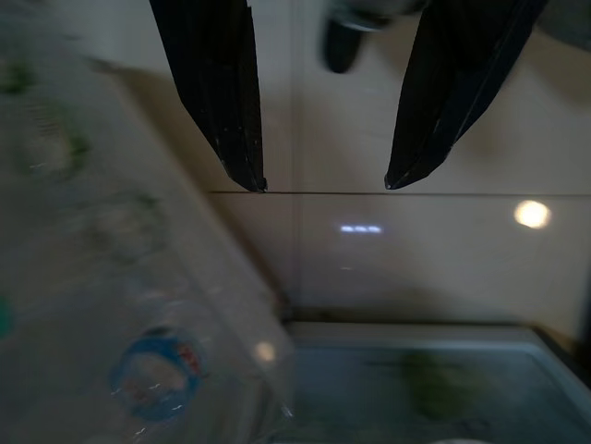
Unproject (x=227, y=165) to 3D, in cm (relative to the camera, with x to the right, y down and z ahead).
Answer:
(-1.7, -1.6, 9.1)

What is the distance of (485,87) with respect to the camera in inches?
2.77

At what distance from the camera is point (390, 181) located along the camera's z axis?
110mm

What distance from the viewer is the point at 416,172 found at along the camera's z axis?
93mm

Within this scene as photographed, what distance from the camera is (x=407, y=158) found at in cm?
9.4

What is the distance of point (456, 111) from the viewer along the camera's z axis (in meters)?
0.074

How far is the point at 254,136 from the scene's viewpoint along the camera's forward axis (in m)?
0.093

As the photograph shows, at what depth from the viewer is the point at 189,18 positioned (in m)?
0.062

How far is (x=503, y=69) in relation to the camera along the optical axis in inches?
2.67

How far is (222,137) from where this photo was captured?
0.081 meters
